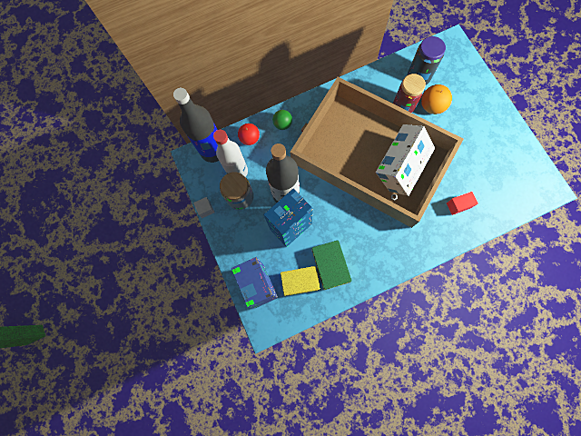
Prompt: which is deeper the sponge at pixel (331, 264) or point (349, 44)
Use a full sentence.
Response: Depth comparison of the sponge at pixel (331, 264) and point (349, 44): the farther is point (349, 44).

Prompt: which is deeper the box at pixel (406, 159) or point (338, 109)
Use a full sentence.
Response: Depth comparison of the box at pixel (406, 159) and point (338, 109): the farther is point (338, 109).

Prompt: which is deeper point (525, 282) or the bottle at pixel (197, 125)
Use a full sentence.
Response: Depth comparison of point (525, 282) and the bottle at pixel (197, 125): the farther is point (525, 282).

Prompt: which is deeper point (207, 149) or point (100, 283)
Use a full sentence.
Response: Depth comparison of point (207, 149) and point (100, 283): the farther is point (100, 283).

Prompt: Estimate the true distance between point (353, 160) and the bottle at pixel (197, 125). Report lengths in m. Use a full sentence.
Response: The distance from point (353, 160) to the bottle at pixel (197, 125) is 0.441 m.

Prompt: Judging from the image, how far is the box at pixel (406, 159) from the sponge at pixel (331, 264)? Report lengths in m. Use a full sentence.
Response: Measured point to point, the box at pixel (406, 159) and the sponge at pixel (331, 264) are 0.327 m apart.

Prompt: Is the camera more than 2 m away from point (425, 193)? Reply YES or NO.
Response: NO

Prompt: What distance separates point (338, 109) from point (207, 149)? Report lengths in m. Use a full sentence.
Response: The distance from point (338, 109) to point (207, 149) is 0.400 m.

